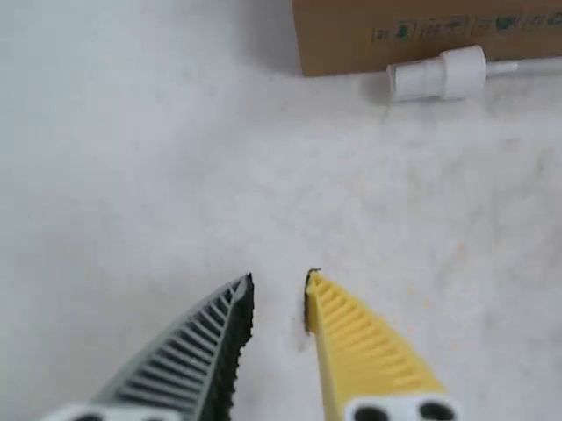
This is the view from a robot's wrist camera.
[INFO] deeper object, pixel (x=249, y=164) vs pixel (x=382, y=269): Pixel (x=249, y=164)
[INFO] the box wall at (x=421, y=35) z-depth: 0.189 meters
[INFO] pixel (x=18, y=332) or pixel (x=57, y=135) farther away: Pixel (x=57, y=135)
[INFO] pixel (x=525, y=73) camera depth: 0.202 meters
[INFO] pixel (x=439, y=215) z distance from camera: 0.183 meters
